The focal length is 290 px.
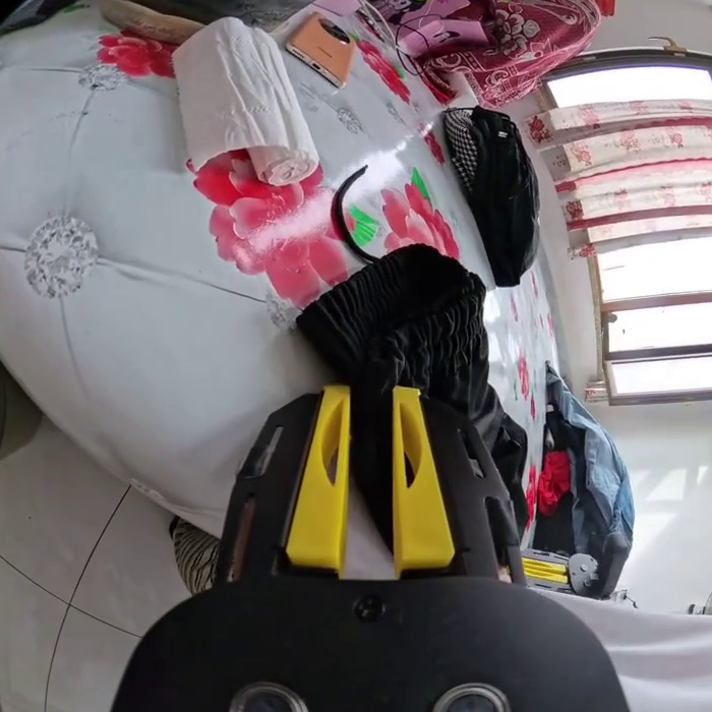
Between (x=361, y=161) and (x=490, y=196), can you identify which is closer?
(x=361, y=161)

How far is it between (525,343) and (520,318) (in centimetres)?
7.7

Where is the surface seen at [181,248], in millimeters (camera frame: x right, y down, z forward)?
(-82, -52, 118)

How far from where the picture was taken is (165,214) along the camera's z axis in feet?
0.37

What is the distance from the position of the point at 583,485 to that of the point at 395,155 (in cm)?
114.3

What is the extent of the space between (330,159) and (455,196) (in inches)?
12.60

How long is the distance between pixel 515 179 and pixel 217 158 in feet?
1.71

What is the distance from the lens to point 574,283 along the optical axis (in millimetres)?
1620

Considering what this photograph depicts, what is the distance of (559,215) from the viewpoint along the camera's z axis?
54.31 inches

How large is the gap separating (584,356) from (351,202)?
2.54 metres

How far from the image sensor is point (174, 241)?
11.5cm

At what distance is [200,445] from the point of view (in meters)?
0.12

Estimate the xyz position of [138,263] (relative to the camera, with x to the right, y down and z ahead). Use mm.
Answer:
(-95, -42, 103)

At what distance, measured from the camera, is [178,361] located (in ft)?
0.37

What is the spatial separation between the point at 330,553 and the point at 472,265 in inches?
18.85

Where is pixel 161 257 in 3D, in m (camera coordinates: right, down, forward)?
(-0.088, -0.046, 0.111)

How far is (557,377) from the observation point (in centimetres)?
106.6

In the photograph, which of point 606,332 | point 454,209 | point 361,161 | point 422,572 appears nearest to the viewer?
point 422,572

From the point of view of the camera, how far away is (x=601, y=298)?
1715 millimetres

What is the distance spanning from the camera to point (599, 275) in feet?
5.25

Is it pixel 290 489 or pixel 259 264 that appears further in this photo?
pixel 259 264

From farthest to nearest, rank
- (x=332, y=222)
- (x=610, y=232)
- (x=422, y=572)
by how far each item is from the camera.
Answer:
(x=610, y=232), (x=332, y=222), (x=422, y=572)

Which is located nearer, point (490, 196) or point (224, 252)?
point (224, 252)
